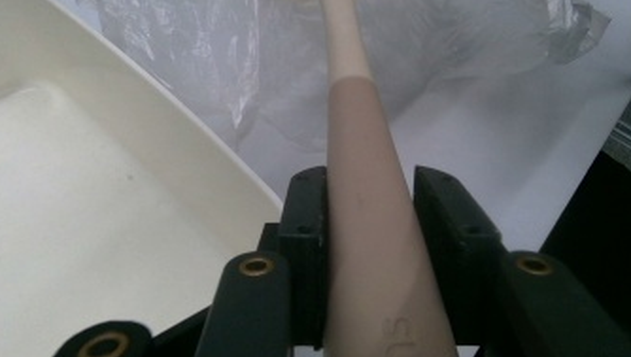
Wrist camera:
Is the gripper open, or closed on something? It looks closed around a long, tapered object.
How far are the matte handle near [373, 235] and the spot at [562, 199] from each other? 0.247 metres
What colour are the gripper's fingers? Black
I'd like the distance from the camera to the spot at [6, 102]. 0.288 metres
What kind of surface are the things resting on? They are on a plain white surface, like a tabletop.
